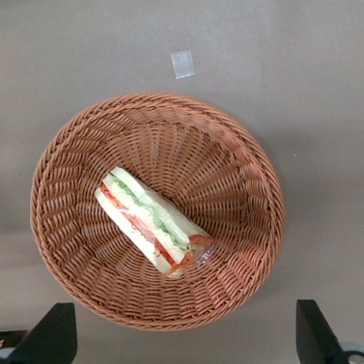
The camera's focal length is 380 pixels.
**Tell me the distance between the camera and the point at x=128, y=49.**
From the viewpoint of this photo, the point at x=128, y=49 is 0.448 meters away.

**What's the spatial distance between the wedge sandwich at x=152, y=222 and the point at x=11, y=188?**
Measured in 3D, the distance from the wedge sandwich at x=152, y=222 to the point at x=11, y=188 is 0.230 meters.

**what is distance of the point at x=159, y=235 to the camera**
Relative to the camera, the point at x=159, y=235 sits at a depth of 0.384 meters.

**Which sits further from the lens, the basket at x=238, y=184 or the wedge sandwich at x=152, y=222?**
Seen from the camera, of the wedge sandwich at x=152, y=222 and the basket at x=238, y=184 the further one is the basket.

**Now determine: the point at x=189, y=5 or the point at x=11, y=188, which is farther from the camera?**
Out of the point at x=189, y=5 and the point at x=11, y=188, the one further from the camera is the point at x=11, y=188.

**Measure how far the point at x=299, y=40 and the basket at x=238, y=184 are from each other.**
Between the point at x=299, y=40 and the basket at x=238, y=184, the distance is 0.186 meters.

